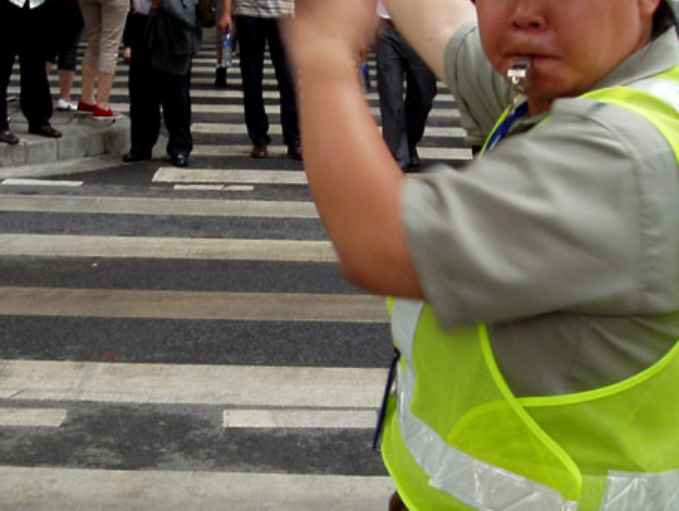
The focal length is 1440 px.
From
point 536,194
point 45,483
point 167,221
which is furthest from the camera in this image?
point 167,221

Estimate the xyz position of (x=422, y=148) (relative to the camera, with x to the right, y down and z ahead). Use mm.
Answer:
(642, -836, 11293)

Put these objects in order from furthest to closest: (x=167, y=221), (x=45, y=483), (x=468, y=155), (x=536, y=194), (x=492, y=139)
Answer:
(x=468, y=155) > (x=167, y=221) > (x=45, y=483) > (x=492, y=139) > (x=536, y=194)

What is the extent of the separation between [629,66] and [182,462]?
312 cm

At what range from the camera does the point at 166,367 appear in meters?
5.59

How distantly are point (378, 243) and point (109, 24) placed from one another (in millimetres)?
9790

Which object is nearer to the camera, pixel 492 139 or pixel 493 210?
pixel 493 210

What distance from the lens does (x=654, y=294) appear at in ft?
5.22

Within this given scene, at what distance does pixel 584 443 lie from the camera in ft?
5.50

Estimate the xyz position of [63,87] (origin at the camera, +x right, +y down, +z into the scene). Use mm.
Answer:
(-2341, -1427, 12119)

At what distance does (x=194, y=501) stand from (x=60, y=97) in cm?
853

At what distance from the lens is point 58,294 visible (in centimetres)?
660

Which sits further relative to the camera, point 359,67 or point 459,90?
point 459,90

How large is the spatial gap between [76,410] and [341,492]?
3.84ft

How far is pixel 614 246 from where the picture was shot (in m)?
1.55

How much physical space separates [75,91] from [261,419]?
9.58 m

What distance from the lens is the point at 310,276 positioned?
7134 mm

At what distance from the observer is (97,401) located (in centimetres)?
517

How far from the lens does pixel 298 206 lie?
351 inches

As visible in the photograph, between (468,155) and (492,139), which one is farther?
(468,155)

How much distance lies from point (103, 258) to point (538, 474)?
5848 mm

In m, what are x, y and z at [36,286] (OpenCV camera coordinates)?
(-1.43, 0.15, 6.73)

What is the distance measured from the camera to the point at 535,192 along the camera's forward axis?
5.06 ft
